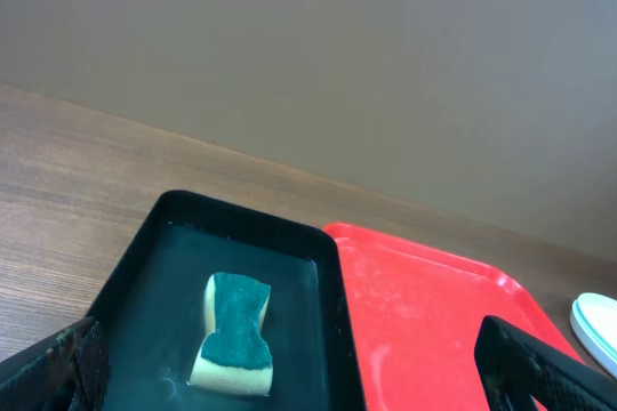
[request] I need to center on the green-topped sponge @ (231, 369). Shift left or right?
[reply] left
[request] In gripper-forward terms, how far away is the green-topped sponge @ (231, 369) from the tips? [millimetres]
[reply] 100 mm
